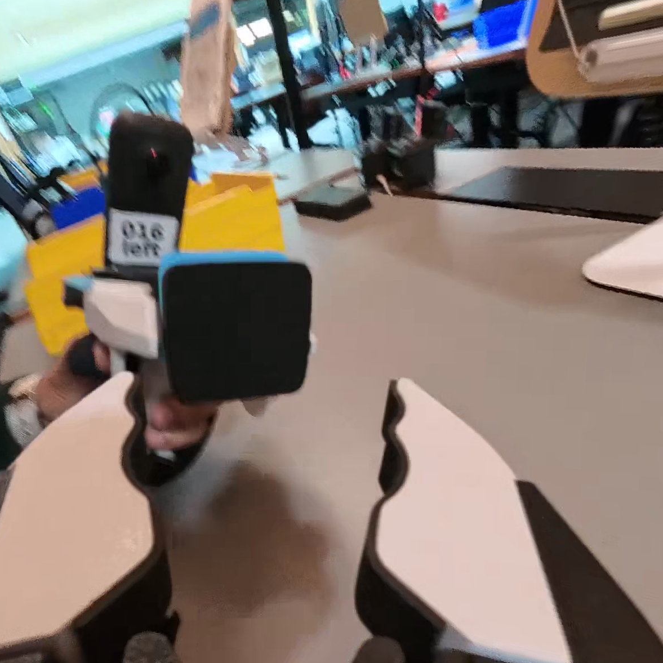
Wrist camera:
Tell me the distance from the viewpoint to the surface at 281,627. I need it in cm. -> Depth: 17.9 centimeters.
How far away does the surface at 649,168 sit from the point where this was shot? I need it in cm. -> Close to 54.3 centimeters.
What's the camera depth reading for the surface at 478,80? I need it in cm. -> Somewhere near 212.3 centimeters.
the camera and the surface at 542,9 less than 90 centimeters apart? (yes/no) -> yes
